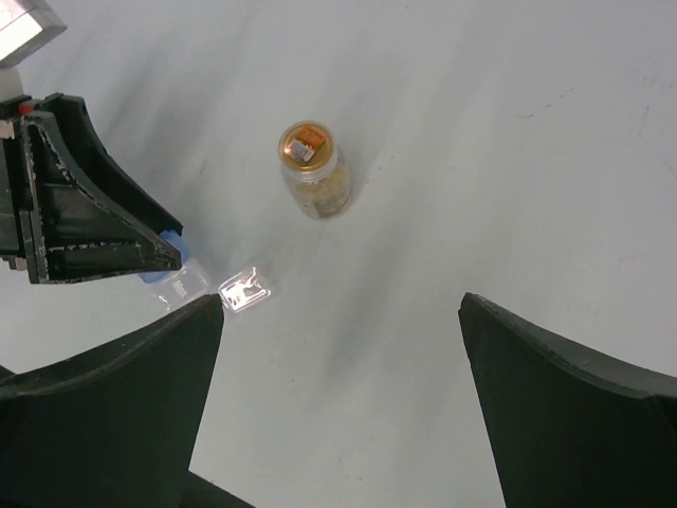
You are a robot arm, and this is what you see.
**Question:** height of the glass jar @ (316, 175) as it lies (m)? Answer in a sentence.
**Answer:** In this pose, the height of the glass jar @ (316, 175) is 0.094m.

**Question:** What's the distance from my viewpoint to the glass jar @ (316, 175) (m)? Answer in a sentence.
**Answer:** The glass jar @ (316, 175) appears at a camera distance of 0.280m.

